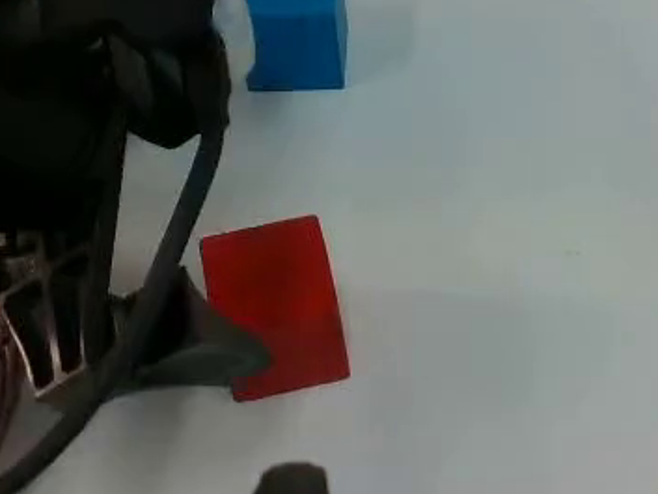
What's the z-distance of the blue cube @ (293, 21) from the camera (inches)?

21.1 in.

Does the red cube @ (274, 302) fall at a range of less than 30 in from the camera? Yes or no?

Yes.

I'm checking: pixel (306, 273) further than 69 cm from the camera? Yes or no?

No.

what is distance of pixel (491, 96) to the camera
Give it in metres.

0.557 m.

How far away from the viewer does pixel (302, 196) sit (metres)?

0.526 m.

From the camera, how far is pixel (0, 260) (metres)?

0.338 m.

